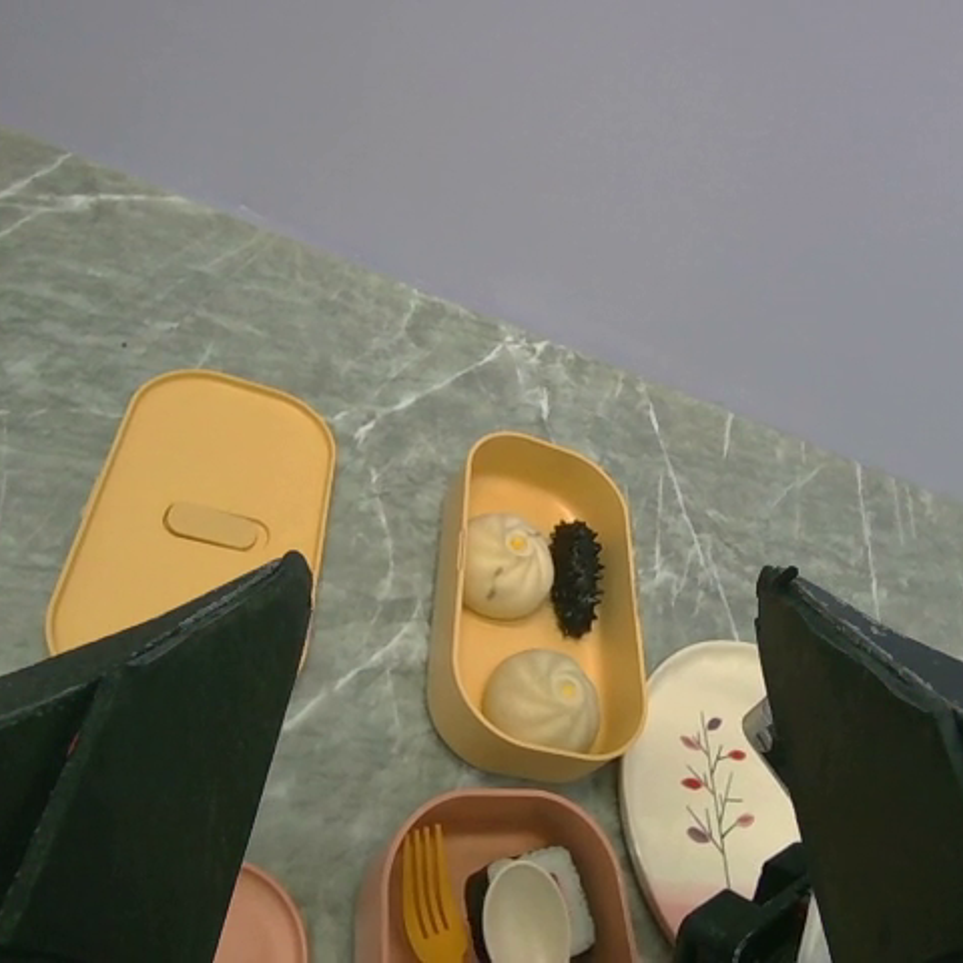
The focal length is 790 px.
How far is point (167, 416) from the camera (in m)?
0.394
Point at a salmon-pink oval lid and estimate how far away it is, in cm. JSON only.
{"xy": [263, 931], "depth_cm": 28.0}
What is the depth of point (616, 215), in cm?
54.3
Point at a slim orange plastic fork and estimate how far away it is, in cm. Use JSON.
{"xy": [432, 917], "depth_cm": 29.3}
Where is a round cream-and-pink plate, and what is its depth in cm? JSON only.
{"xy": [709, 813], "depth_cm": 40.5}
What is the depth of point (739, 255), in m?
0.571
